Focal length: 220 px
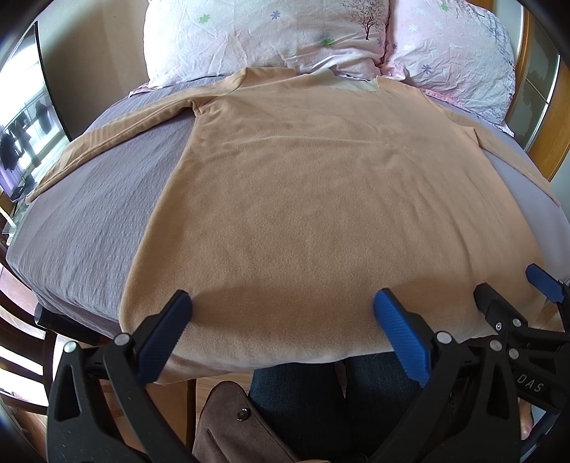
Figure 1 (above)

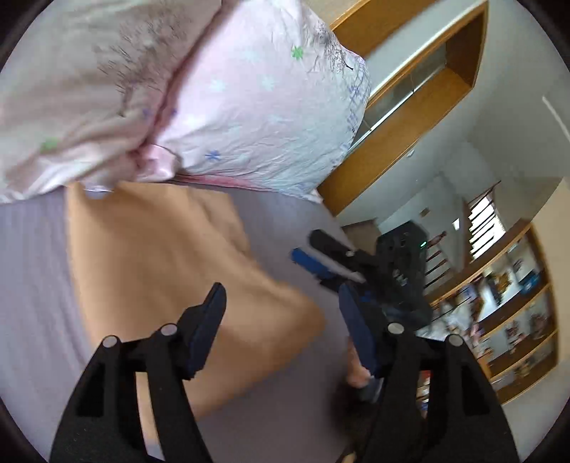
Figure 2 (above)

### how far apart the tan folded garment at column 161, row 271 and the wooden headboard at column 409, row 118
74.0 in

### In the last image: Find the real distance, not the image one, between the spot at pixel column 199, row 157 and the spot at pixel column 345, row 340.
14.2 in

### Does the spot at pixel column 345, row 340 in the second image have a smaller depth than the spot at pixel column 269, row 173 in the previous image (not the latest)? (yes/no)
no

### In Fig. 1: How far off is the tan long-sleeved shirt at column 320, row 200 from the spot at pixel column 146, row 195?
5.8 in

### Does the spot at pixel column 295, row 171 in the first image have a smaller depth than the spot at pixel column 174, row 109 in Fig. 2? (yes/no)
yes

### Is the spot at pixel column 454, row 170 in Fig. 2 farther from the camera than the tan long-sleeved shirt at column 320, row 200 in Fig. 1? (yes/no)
yes

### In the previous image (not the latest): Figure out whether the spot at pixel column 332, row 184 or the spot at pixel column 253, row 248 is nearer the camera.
the spot at pixel column 253, row 248

